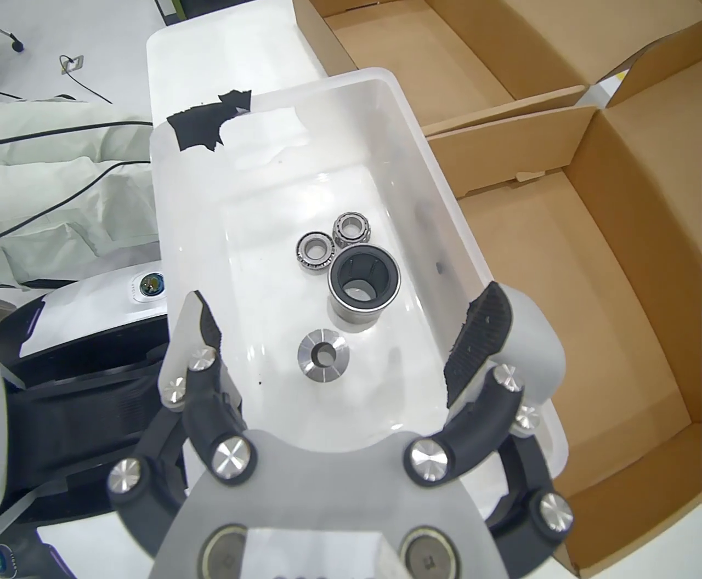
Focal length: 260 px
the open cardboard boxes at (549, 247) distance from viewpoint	252mm
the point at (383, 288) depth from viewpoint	199mm
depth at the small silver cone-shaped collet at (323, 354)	194mm
